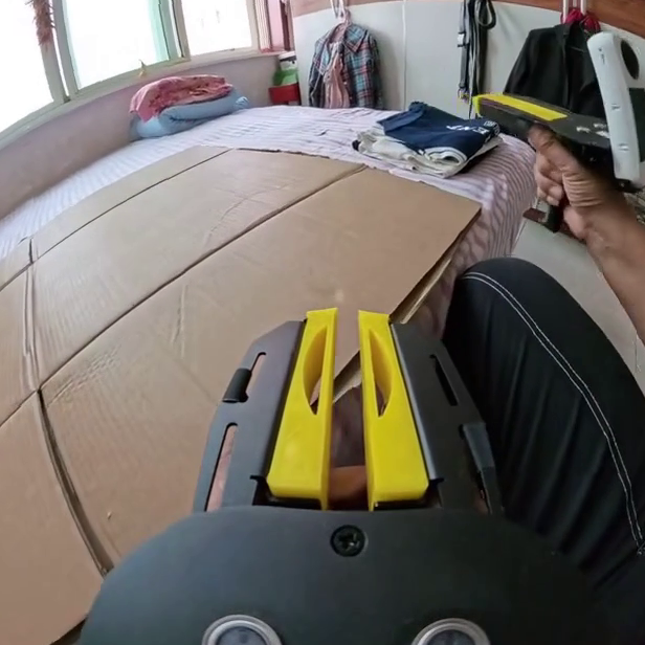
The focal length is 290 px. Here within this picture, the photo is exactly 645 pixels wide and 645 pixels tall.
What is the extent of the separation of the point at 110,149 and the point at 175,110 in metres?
0.67

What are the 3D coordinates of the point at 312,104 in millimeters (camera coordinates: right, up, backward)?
(-105, 1785, -2025)

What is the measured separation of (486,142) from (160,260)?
891 mm

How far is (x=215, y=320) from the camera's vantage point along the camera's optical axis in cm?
33.7

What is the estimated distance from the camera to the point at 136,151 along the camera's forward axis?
4.477 feet

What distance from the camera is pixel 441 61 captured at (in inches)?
55.00

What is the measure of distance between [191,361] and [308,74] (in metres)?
2.84

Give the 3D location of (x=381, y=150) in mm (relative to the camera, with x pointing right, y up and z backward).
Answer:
(163, 485, -735)

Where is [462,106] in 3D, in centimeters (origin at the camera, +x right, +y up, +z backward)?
(92.3, 144.8, -151.2)

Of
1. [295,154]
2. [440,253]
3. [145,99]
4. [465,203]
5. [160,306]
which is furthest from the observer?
[145,99]

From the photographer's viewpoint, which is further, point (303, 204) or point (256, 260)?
point (303, 204)

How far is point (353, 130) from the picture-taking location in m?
1.02

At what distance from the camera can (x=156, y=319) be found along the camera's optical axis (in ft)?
1.12

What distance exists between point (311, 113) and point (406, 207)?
3.979 ft

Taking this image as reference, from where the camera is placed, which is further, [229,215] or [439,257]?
[229,215]

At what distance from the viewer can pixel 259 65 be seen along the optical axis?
214.2cm

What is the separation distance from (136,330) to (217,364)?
0.429 feet

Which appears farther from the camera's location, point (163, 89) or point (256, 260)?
point (163, 89)

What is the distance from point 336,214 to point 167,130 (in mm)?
1738

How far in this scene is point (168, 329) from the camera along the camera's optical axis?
0.33 metres

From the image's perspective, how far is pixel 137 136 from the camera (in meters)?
1.63

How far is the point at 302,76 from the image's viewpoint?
6.917 ft

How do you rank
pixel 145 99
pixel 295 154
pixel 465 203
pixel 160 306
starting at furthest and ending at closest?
pixel 145 99
pixel 295 154
pixel 465 203
pixel 160 306
